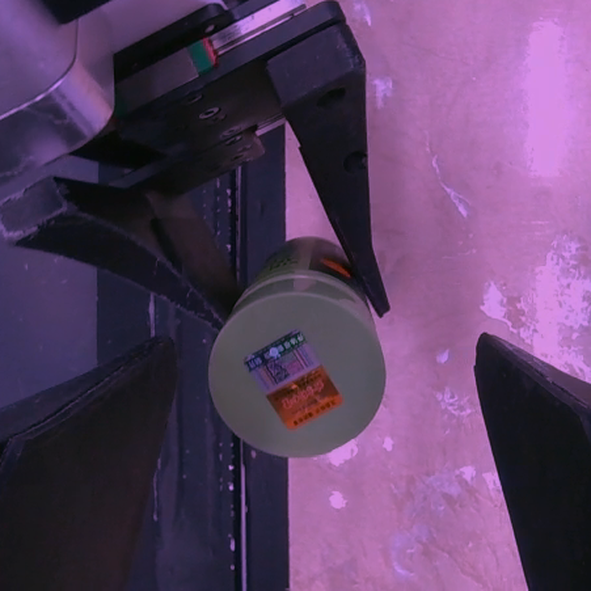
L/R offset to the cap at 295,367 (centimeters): left by 0.8
